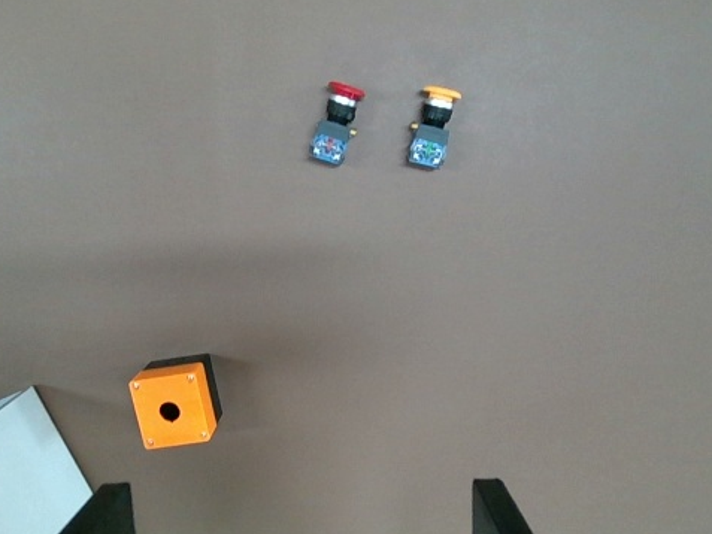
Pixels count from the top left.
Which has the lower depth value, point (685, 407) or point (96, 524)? point (96, 524)
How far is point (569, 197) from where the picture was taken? 614 millimeters
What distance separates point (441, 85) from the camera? 593 millimeters
